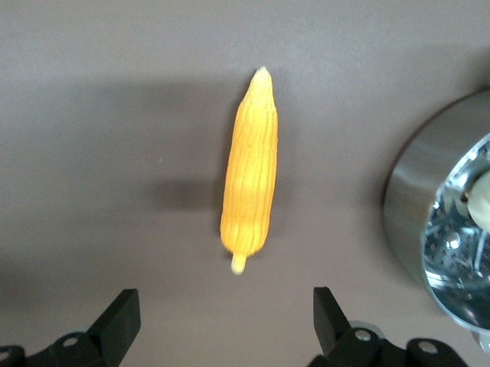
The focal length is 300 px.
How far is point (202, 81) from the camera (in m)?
0.284
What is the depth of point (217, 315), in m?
0.376
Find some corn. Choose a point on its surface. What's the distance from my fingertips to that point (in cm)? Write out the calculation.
Where the fingertips would meet: at (227, 292), depth ≈ 16.4 cm
Corn: at (253, 160), depth ≈ 27.4 cm
Forward = object depth − fingertip depth = 27.4 − 16.4 = 11.0 cm
Right of the fingertips ≈ 1.7 cm
Down from the fingertips ≈ -8.2 cm
Straight-line distance = √(forward² + right² + down²) = √(11.0² + 1.7² + (-8.2)²) = 13.8 cm
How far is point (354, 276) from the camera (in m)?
0.358
